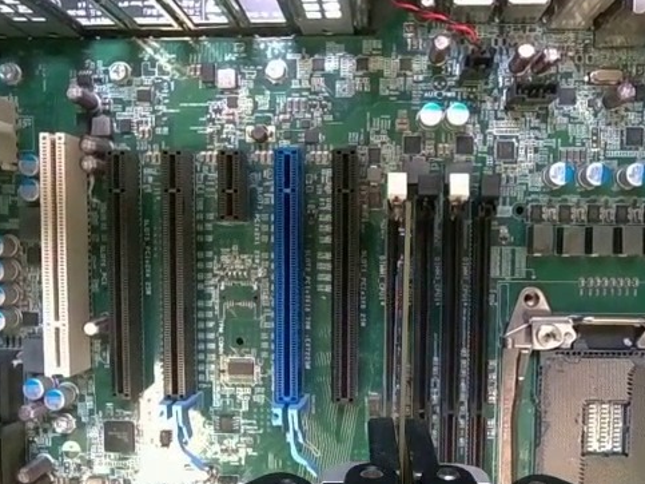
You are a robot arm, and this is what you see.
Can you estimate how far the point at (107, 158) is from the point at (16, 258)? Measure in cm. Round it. 5
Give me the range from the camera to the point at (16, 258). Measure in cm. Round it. 21
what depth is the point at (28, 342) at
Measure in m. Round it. 0.20
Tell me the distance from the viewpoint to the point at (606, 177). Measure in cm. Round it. 18
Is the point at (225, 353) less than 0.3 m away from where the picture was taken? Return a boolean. True
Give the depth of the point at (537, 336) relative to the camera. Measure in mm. 180
